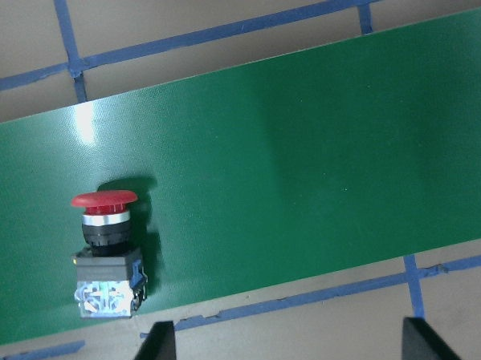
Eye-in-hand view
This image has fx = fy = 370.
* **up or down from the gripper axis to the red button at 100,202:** up
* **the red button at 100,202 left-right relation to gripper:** left
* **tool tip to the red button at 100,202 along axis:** 0.078 meters
